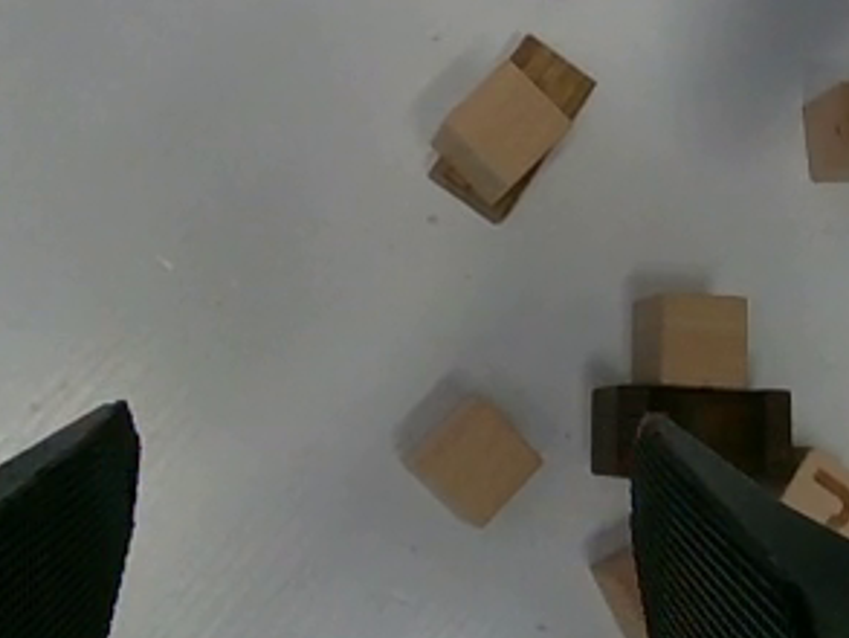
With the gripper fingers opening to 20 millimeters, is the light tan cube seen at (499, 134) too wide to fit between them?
yep
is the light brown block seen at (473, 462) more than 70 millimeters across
nope
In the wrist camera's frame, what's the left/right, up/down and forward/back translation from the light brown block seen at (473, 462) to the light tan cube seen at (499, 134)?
right by 8 millimeters, up by 102 millimeters and back by 1 millimeter
